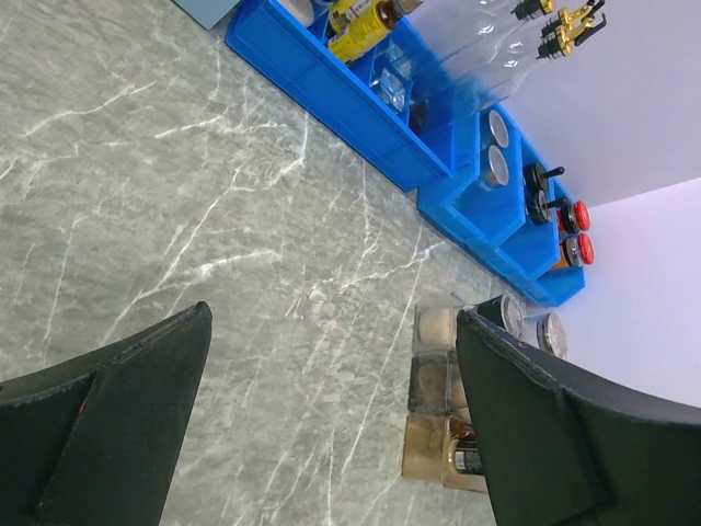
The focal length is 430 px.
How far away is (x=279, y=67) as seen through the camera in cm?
49.1

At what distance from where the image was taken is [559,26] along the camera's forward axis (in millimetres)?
510

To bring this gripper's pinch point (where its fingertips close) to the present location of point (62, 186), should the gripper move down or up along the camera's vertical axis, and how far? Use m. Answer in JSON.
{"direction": "up", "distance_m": 0.079}

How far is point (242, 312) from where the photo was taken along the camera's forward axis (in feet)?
1.373

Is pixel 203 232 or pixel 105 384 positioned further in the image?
pixel 203 232

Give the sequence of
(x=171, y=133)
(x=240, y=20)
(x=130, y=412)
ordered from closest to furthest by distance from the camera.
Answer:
(x=130, y=412)
(x=171, y=133)
(x=240, y=20)

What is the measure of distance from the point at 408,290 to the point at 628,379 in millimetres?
500

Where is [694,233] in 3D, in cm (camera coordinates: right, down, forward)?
(66.0, -6.1, 80.8)

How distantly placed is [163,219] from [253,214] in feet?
0.320

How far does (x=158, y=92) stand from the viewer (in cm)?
40.3

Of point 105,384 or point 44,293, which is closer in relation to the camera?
point 105,384

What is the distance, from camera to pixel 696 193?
833mm

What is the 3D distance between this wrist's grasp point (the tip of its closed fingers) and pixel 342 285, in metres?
0.376

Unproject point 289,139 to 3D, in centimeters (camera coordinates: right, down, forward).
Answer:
(-7.1, -15.1, 51.5)

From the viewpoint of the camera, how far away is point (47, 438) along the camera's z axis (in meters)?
0.071

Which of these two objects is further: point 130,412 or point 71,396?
point 130,412

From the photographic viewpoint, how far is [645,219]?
87.8 centimetres

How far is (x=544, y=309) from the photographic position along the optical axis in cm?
95.2

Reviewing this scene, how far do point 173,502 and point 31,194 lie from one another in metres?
0.259

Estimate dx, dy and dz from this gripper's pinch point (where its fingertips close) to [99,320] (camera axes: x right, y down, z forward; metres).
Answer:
(-0.186, 0.024, 0.177)

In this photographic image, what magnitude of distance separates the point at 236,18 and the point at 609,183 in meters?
0.806

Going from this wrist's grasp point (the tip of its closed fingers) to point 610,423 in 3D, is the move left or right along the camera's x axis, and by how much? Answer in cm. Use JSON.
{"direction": "right", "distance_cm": 4.3}

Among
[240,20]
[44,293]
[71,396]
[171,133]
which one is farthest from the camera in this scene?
[240,20]

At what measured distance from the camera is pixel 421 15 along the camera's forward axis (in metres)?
0.591

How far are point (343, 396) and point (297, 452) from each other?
84 millimetres

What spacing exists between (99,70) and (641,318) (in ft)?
3.079

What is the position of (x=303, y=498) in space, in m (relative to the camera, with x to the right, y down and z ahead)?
(-0.045, 0.230, 0.422)
